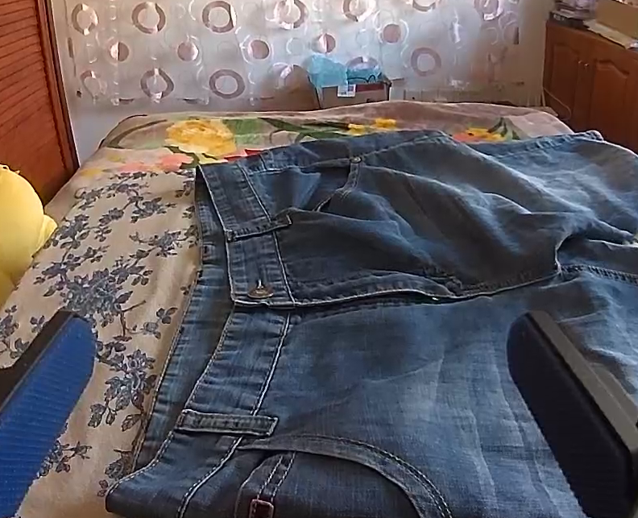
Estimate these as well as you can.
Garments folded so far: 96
Query: What is the direct line distance between the bed located at [119, 284] and the spot at [466, 508] in centimeters? Digits only.
Result: 30.0
Query: Tell me if the spot at [542, 180] is beyond 30 cm from the camera. True or false?
Result: true
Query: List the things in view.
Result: Blue jeans, a bed with floral bedding, a yellow rounded object, a patterned curtain, a box with blue plastic, wooden furniture and two gripper fingers.
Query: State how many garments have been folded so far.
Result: 96 garments
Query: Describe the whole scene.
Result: A pair of blue denim jeans is laid out on a bed with floral bedding, and two gripper fingers reach in from the sides. Something yellow and rounded sits at the left edge. Behind the bed are a pale curtain patterned with circles, a box with blue plastic on it and wooden furniture.
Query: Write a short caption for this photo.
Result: Blue jeans on a bed
